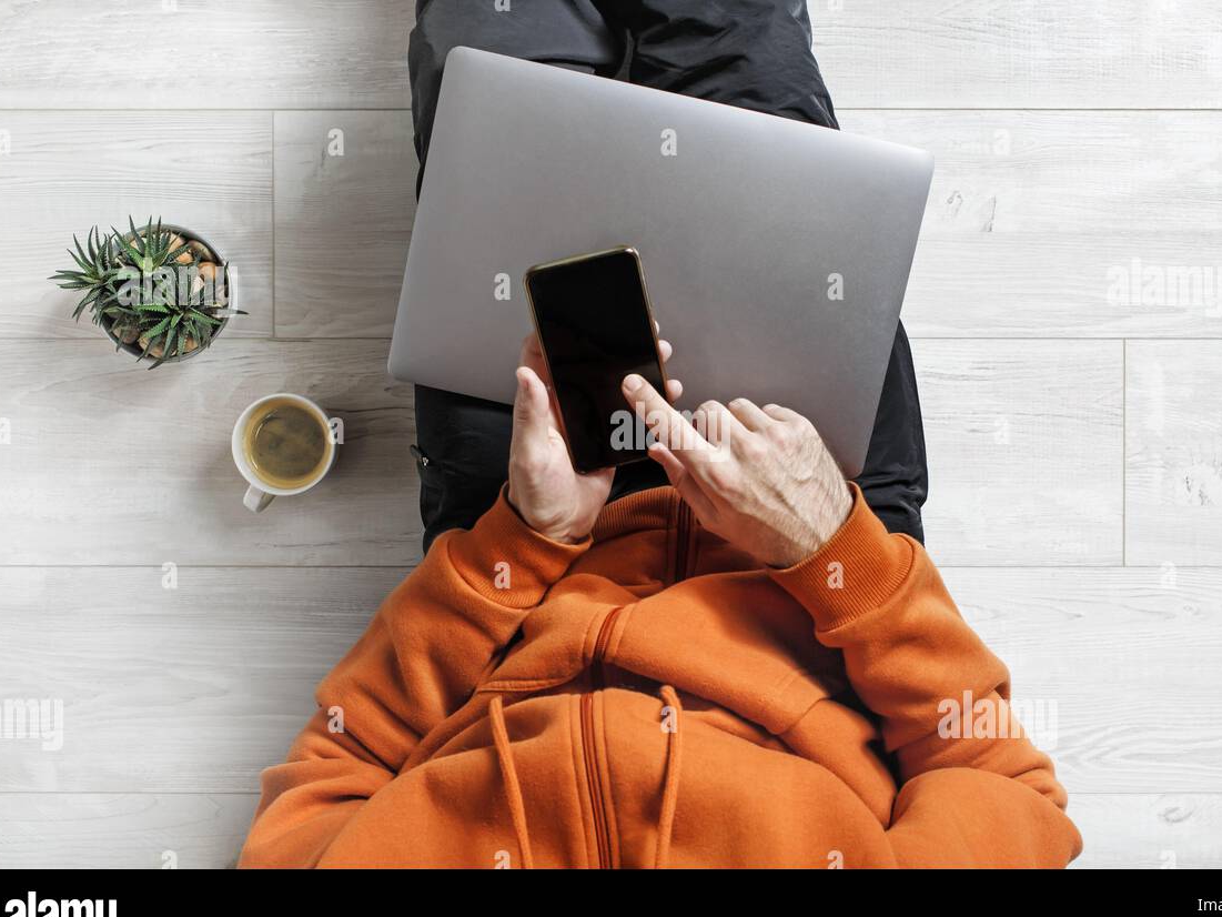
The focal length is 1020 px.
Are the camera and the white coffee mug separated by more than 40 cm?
Yes.

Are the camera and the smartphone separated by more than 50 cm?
Yes.

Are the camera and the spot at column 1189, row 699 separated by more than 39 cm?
Yes.

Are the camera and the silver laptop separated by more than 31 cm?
Yes.

